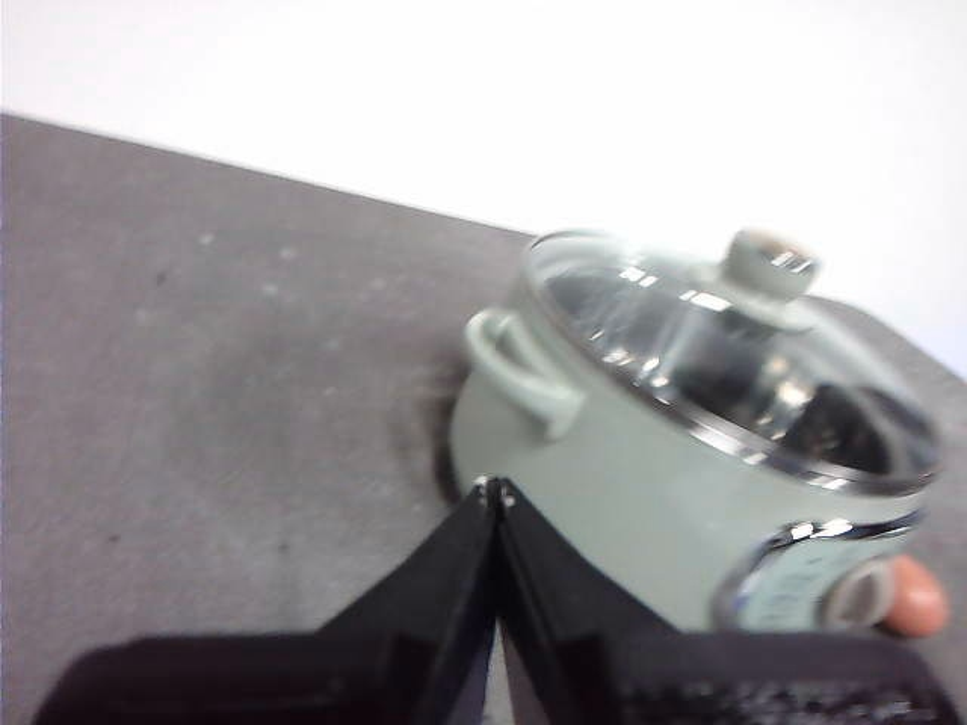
- Find the offset of the egg at (917, 612) from the fingertip point, expressed in the gripper frame.
- The fingertips need to go 26.3 cm to the right, 22.3 cm down and 23.1 cm forward.
- Determine how far the end effector tips are from the pot at (719, 446).
- Around 16.9 cm, I'd say.
